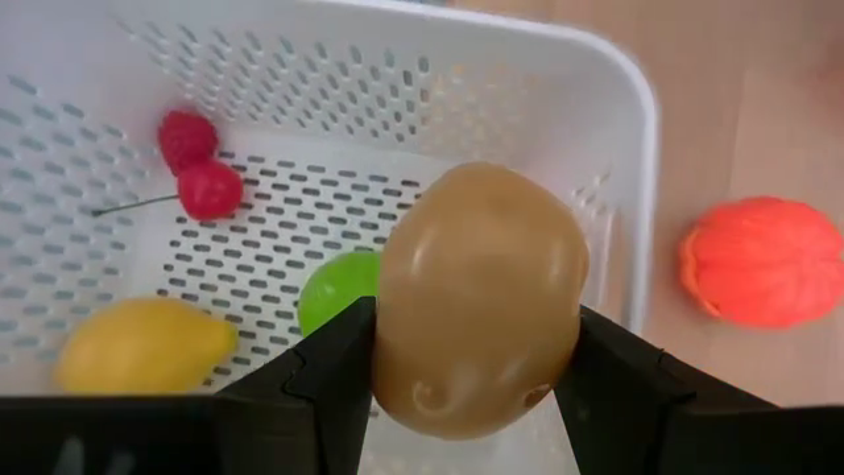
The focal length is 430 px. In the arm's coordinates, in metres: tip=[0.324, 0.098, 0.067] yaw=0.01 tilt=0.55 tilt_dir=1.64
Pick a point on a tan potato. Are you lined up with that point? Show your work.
Tan potato: at (478, 301)
Spot straight below the gripper: (465, 316)
Gap right in the image ~ 0.000 m
Gap up in the image ~ 0.001 m
Image right, in the arm's axes = (cos(yaw), sin(yaw)) = (cos(0.01), sin(0.01)) = (1.000, 0.010)
Image up, in the arm's axes = (-sin(yaw), cos(yaw)) = (-0.010, 1.000)
Move = gap right * image right + gap up * image up = 0.000 * (1.000, 0.010) + 0.001 * (-0.010, 1.000) = (0.000, 0.001) m
Goal = tip + move = (0.324, 0.098) + (0.000, 0.001) = (0.324, 0.099) m
Distance to move = sqrt(0.000**2 + 0.001**2) = 0.001 m
Lined up (within 0.02 m)? 0.001 < 0.02, so yes
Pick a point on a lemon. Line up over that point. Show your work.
Lemon: at (139, 346)
Spot straight below the gripper: (465, 316)
Gap right in the image ~ -0.109 m
Gap up in the image ~ -0.009 m
Image right, in the arm's axes = (cos(yaw), sin(yaw)) = (cos(0.01), sin(0.01)) = (1.000, 0.010)
Image up, in the arm's axes = (-sin(yaw), cos(yaw)) = (-0.010, 1.000)
Move = gap right * image right + gap up * image up = -0.109 * (1.000, 0.010) + (-0.009) * (-0.010, 1.000) = (-0.109, -0.010) m
Goal = tip + move = (0.324, 0.098) + (-0.109, -0.010) = (0.215, 0.088) m
Distance to move = sqrt((-0.109)**2 + (-0.010)**2) = 0.109 m
Lined up already (within 0.02 m)? 0.109 >= 0.02, so no
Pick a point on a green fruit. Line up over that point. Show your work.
Green fruit: at (336, 288)
Spot straight below the gripper: (465, 316)
Gap right in the image ~ -0.041 m
Gap up in the image ~ 0.010 m
Image right, in the arm's axes = (cos(yaw), sin(yaw)) = (cos(0.01), sin(0.01)) = (1.000, 0.010)
Image up, in the arm's axes = (-sin(yaw), cos(yaw)) = (-0.010, 1.000)
Move = gap right * image right + gap up * image up = -0.041 * (1.000, 0.010) + 0.010 * (-0.010, 1.000) = (-0.041, 0.010) m
Goal = tip + move = (0.324, 0.098) + (-0.041, 0.010) = (0.283, 0.108) m
Distance to move = sqrt((-0.041)**2 + 0.010**2) = 0.042 m
Lined up already (within 0.02 m)? 0.042 >= 0.02, so no
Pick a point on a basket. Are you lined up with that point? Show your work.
Basket: at (620, 119)
Spot straight below the gripper: (465, 316)
Gap right in the image ~ 0.046 m
Gap up in the image ~ 0.055 m
Image right, in the arm's axes = (cos(yaw), sin(yaw)) = (cos(0.01), sin(0.01)) = (1.000, 0.010)
Image up, in the arm's axes = (-sin(yaw), cos(yaw)) = (-0.010, 1.000)
Move = gap right * image right + gap up * image up = 0.046 * (1.000, 0.010) + 0.055 * (-0.010, 1.000) = (0.045, 0.055) m
Goal = tip + move = (0.324, 0.098) + (0.045, 0.055) = (0.369, 0.153) m
Distance to move = sqrt(0.045**2 + 0.055**2) = 0.071 m
Lined up (within 0.02 m)? 0.071 >= 0.02, so no
